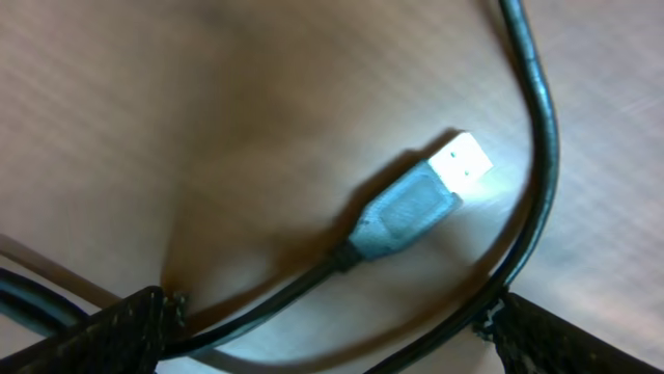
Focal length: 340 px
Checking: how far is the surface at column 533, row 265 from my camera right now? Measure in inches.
Its depth is about 3.8 inches.

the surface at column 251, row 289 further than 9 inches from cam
Nope

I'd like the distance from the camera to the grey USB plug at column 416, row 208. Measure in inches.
The camera is 3.7 inches from the grey USB plug at column 416, row 208.

